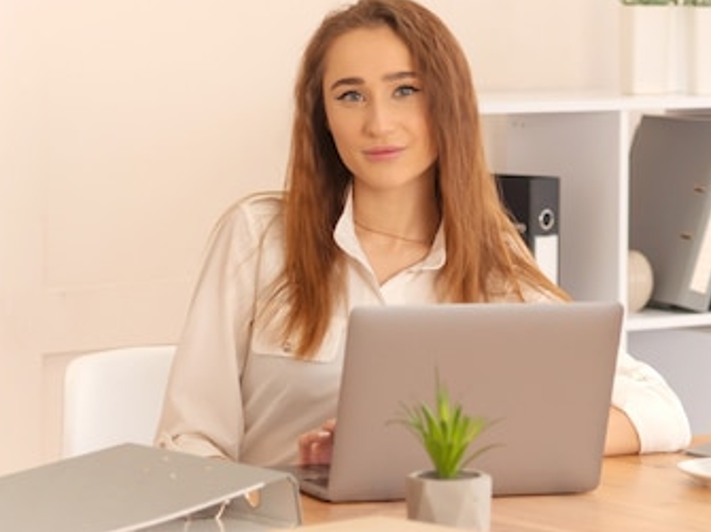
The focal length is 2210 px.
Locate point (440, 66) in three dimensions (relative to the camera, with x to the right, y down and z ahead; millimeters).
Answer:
(123, -288, 3190)

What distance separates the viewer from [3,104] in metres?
3.88

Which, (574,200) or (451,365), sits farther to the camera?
(574,200)

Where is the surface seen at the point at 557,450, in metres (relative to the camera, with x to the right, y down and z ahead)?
(0.24, 0.22, 2.60)

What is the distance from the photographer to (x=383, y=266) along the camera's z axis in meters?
3.17

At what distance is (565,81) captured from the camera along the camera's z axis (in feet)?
14.9

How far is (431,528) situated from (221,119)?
81.9 inches

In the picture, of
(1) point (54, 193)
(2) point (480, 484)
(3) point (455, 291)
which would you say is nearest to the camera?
(2) point (480, 484)

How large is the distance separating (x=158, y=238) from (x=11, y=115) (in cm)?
38

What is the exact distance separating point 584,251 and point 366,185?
1123mm

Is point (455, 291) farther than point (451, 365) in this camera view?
Yes

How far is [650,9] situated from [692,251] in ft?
1.59

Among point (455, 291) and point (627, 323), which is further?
point (627, 323)

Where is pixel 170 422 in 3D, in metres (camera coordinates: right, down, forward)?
(-0.25, 0.21, 3.04)

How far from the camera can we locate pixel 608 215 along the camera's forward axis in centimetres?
419

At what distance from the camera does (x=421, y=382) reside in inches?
98.4

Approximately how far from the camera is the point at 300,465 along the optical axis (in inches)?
108

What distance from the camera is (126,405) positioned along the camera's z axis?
3109 millimetres

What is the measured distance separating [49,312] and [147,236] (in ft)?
0.80

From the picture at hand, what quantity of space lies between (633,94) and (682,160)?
161 millimetres

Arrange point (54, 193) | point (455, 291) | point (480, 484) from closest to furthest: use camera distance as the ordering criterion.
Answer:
1. point (480, 484)
2. point (455, 291)
3. point (54, 193)

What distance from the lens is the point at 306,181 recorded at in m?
3.18

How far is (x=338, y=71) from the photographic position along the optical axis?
3.22 metres
